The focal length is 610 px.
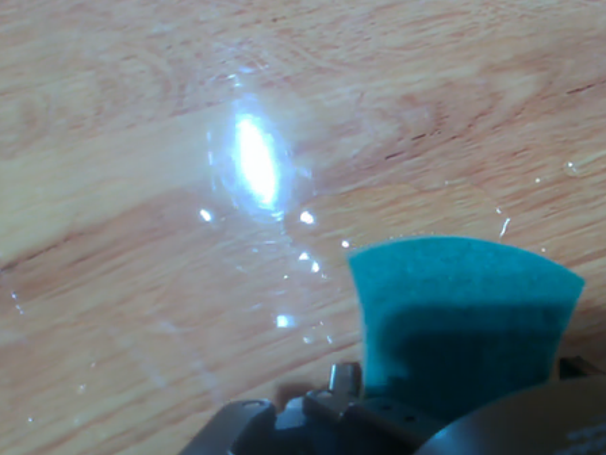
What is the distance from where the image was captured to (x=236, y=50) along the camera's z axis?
0.751 ft

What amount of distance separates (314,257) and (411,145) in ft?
0.18

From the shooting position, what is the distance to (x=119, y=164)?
230 millimetres

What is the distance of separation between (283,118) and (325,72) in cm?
2.3

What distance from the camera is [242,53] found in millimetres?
229

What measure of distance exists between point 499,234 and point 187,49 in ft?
0.44

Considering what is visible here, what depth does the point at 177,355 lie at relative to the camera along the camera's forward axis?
22.8cm

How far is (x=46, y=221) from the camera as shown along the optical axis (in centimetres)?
23.1

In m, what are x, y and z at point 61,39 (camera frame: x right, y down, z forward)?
(-0.087, -0.068, 0.232)

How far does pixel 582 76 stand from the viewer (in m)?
0.22

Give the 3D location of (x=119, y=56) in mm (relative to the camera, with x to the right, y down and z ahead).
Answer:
(-67, -62, 231)

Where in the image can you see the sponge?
(465, 316)

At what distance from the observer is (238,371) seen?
0.23 metres

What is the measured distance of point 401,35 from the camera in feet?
0.74
